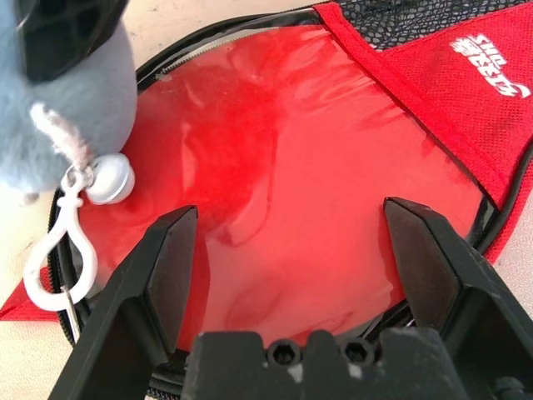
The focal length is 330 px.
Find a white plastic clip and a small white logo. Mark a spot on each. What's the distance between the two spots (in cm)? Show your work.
White plastic clip: pixel (75, 179), depth ≈ 12.5 cm
Small white logo: pixel (480, 50), depth ≈ 15.5 cm
Offset across the image ≈ 18.6 cm
Depth offset = 15.5 - 12.5 = 3.0 cm
Distance = √(offset across the image² + depth offset²) = √(18.6² + 3.0²) = 18.8 cm
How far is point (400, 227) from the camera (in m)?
0.110
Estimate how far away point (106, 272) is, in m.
0.128
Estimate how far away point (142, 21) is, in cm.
21.0
